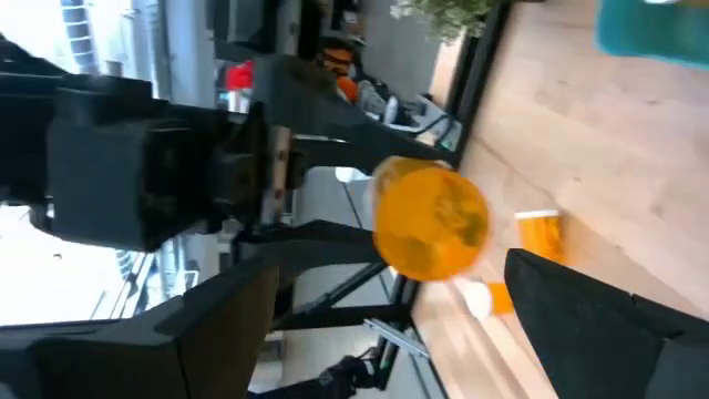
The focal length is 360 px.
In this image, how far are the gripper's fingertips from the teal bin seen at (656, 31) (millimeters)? 327 millimeters
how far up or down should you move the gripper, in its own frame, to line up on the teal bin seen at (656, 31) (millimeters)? up by 84 millimeters
